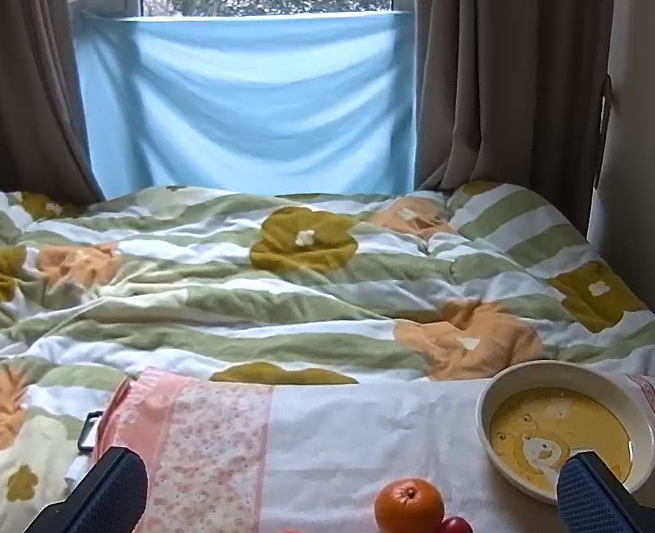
The distance from the camera to the spot at <173, 143> comes out to 5.3 ft.
The photo places the spot at <257, 169> at a depth of 5.4 ft.
A string stretched from the spot at <22, 396> to the spot at <173, 143> would measure 3.5 ft.
From where the picture was taken, the spot at <22, 396> is about 2.5 ft away.
Between the spot at <462, 6> and the spot at <150, 51>, the one more in the foreground is the spot at <462, 6>.
The straight-line distance between the spot at <153, 139> and the spot at <462, 6> is 3.6 ft.
From where the picture was taken, the spot at <305, 17> is about 4.7 ft away.
